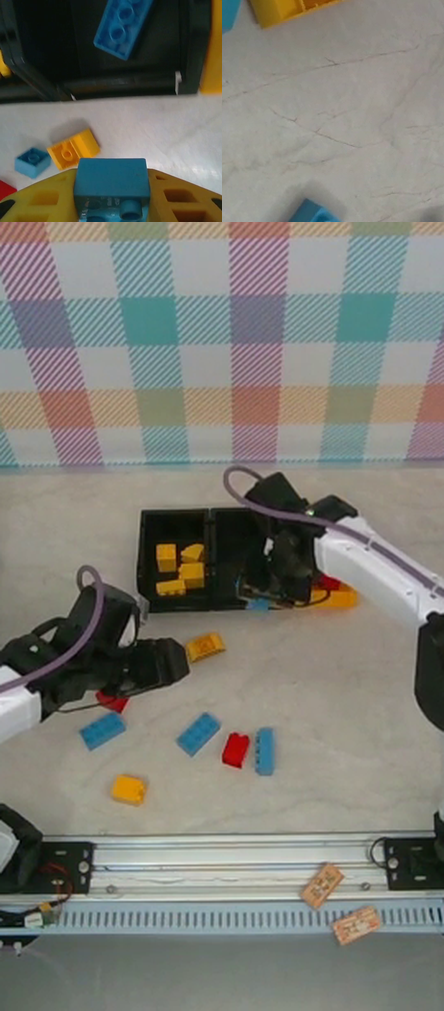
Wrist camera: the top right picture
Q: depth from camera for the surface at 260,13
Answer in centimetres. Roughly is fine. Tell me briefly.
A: 20 cm, roughly.
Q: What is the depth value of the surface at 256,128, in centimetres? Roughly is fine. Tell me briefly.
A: It's 21 cm away.
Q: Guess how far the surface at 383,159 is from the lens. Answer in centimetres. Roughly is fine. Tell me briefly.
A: Roughly 25 cm.
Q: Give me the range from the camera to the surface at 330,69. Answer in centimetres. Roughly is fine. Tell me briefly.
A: Approximately 23 cm.
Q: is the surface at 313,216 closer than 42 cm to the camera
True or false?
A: true
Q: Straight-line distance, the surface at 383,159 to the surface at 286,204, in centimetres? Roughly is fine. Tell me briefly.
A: I'd say 7 cm.
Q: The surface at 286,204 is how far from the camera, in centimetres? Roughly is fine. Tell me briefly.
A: It's about 22 cm away.
